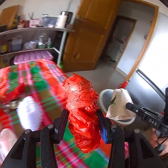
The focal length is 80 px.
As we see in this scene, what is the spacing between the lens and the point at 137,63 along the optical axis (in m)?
1.038

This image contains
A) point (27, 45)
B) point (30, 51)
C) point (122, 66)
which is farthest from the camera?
point (122, 66)

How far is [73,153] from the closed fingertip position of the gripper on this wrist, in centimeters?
11.5

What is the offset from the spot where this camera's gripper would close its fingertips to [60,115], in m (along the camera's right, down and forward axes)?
(-0.065, 0.043, 0.076)

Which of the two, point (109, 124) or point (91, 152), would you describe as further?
point (91, 152)

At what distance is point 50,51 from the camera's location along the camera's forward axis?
3.883ft

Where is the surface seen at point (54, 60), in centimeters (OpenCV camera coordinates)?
(-50.0, -41.3, 124.0)

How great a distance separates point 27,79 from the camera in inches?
10.48

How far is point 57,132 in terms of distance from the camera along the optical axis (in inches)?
2.46

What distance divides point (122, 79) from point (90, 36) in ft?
4.901

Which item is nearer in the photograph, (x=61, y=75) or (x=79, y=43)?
(x=61, y=75)

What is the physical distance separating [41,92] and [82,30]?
3.788ft

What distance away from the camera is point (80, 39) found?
1.111 metres

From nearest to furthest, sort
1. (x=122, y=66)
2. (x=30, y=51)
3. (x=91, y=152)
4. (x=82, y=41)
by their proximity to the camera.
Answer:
(x=91, y=152) < (x=30, y=51) < (x=82, y=41) < (x=122, y=66)

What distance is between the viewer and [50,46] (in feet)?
3.523

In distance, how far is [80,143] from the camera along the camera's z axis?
0.269 feet

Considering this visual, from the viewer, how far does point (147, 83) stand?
1.800ft

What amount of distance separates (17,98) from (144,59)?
2.894 ft

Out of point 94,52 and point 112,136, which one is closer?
point 112,136

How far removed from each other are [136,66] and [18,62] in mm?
1651

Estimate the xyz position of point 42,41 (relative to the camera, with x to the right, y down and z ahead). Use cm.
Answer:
(-59.5, -63.6, 91.2)

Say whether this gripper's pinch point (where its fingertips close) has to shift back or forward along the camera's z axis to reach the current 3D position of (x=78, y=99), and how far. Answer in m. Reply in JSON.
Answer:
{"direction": "back", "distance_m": 0.025}

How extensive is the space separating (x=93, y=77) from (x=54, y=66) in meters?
1.213

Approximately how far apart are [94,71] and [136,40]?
173.6cm

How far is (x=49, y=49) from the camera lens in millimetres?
1137

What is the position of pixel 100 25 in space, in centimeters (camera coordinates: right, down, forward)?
(28.9, -103.2, 109.7)

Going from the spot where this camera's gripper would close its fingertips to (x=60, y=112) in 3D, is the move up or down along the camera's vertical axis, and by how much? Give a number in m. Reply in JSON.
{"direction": "down", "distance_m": 0.035}
